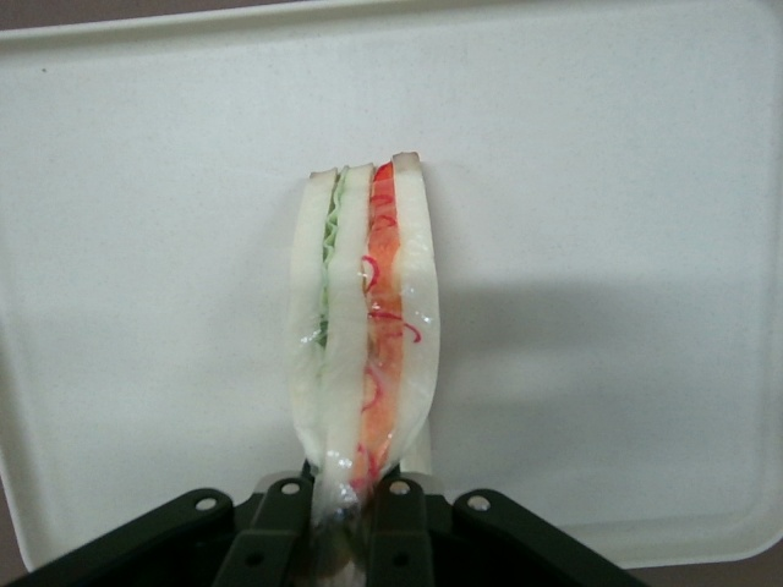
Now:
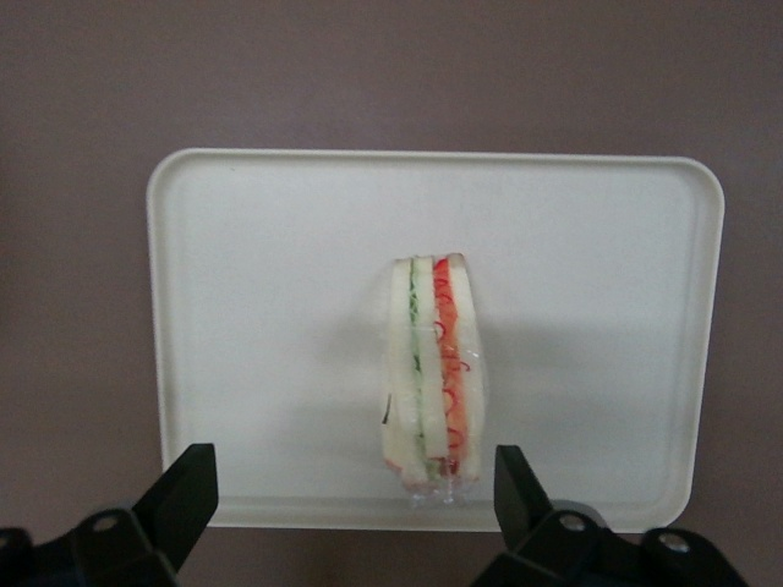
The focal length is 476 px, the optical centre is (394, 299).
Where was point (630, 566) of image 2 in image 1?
on the gripper
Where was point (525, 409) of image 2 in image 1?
[537, 393]
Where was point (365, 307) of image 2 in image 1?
[278, 264]
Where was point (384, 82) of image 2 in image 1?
out of view
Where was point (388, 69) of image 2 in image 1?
out of view
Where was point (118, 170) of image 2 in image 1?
out of view
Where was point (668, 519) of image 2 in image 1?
[764, 535]
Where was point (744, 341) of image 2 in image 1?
out of view
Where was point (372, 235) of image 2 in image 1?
[275, 150]
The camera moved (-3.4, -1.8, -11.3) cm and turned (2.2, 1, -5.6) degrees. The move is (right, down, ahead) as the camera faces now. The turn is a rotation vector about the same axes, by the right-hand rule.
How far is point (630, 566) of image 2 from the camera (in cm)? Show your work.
Match in image 1: it moves with the camera, so can't triangulate
Estimated depth ≈ 9.7 cm
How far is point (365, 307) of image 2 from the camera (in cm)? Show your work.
Match in image 1: (278, 264)
Lens distortion: small
Corrected for the turn = (278, 264) rotated by (-2.2, -1, 5.6) degrees = (273, 271)
Shift in x = 273 - 365 = -92 px
Pixels from centre = 273 - 394 = -121 px
Depth = (focal length · move right - pixels from centre · move ahead) / shift = (476 · (-3.4) - (-121) · (-11.3)) / (-92) = (-1618.4 - 1367.3) / (-92) = -2985.7 / (-92) = 32.5 cm
